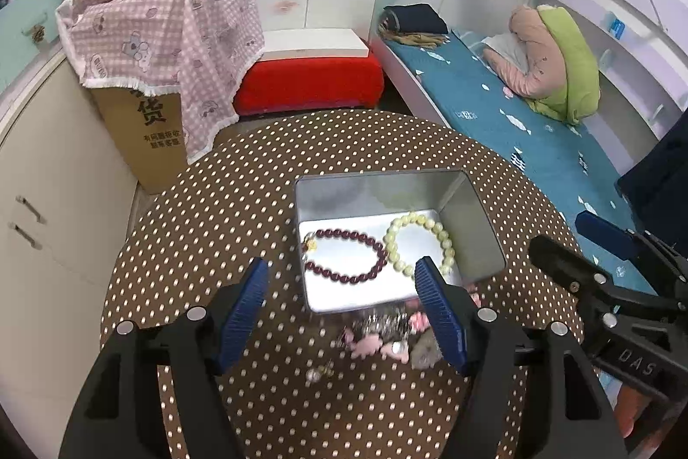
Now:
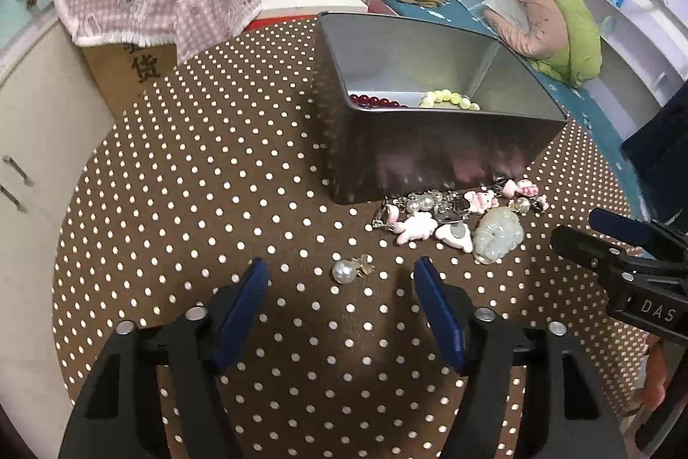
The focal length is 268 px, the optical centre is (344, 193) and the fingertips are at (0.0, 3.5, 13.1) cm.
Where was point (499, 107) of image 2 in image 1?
[463, 224]
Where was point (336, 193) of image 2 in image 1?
[310, 320]
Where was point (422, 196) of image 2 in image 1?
[375, 321]
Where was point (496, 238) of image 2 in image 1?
[429, 351]
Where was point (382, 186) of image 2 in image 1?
[343, 316]
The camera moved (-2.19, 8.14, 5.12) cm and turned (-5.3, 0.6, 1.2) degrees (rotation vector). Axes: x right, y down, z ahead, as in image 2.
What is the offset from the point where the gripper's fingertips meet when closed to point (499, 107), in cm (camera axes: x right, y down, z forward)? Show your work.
Match in image 1: (463, 224)
Lens distortion: too large to triangulate
Depth ≈ 18.0 cm
Right of the camera ≈ 12.5 cm
Down from the camera ≈ -6.9 cm
From the fingertips = (right, down, depth) - fingertips = (12.5, -6.9, 18.0) - (0.0, 3.5, 13.1) = (12.5, -10.4, 4.9) cm
Between the fingers? no
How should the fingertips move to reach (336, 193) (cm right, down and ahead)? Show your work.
Match in image 1: (310, 320)
Lens distortion: too large to triangulate
Depth ≈ 14.3 cm
Right of the camera = (x - centre x) × depth / focal length = (336 - 344) × 14.3 / 268 = -0.4 cm
Down from the camera = (y - centre y) × depth / focal length = (193 - 193) × 14.3 / 268 = 0.0 cm
From the fingertips = (right, down, depth) - fingertips = (-0.4, 0.0, 14.3) - (0.0, 3.5, 13.1) = (-0.4, -3.5, 1.2) cm
Between the fingers? no
